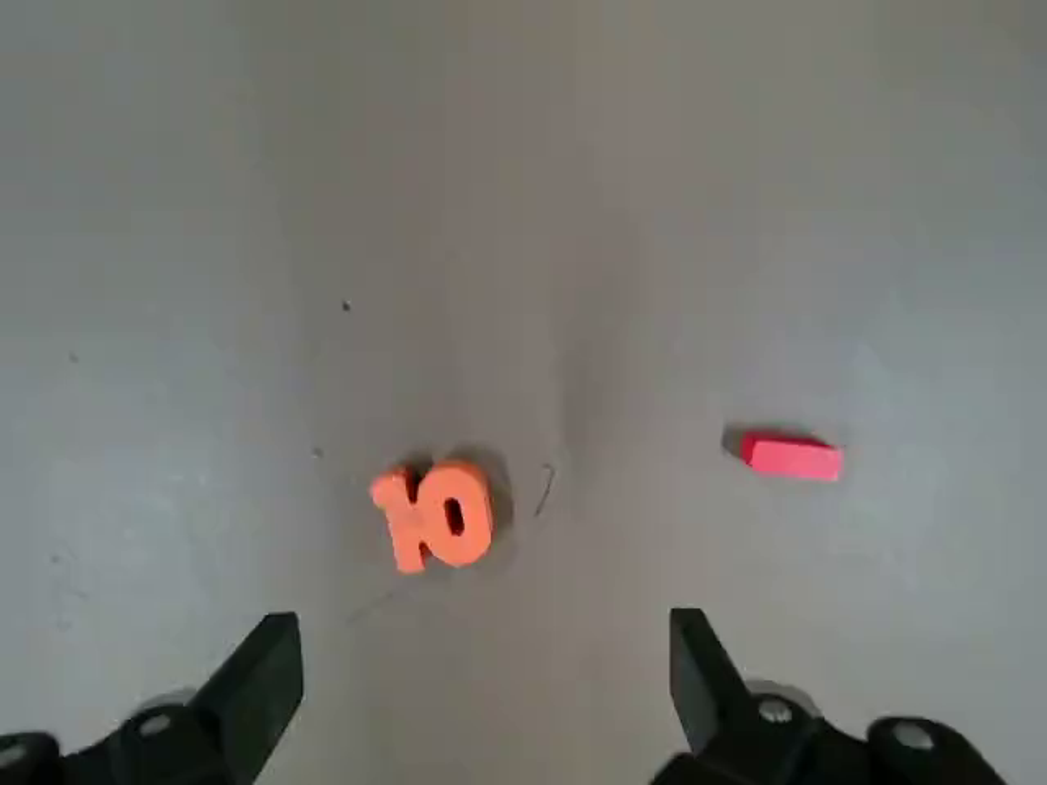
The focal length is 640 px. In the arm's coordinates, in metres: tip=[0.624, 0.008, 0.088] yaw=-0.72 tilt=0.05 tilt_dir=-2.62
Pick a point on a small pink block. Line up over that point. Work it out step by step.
Small pink block: pixel (802, 458)
Going straight down, the gripper lands at: (507, 503)
Offset right in the image ≈ 0.105 m
Offset up in the image ≈ 0.020 m
Image right, in the arm's axes = (cos(yaw), sin(yaw)) = (cos(-0.72), sin(-0.72)) = (0.752, -0.659)
Image up, in the arm's axes = (-sin(yaw), cos(yaw)) = (0.659, 0.752)
Move = offset right × image right + offset up × image up = 0.105 × (0.752, -0.659) + 0.020 × (0.659, 0.752) = (0.092, -0.054) m
New position = tip + move = (0.624, 0.008) + (0.092, -0.054) = (0.716, -0.046) m
Length of the move = √(0.092² + (-0.054)²) = 0.107 m
Lined up to begin with (within 0.02 m)? 0.107 ≥ 0.02, so no
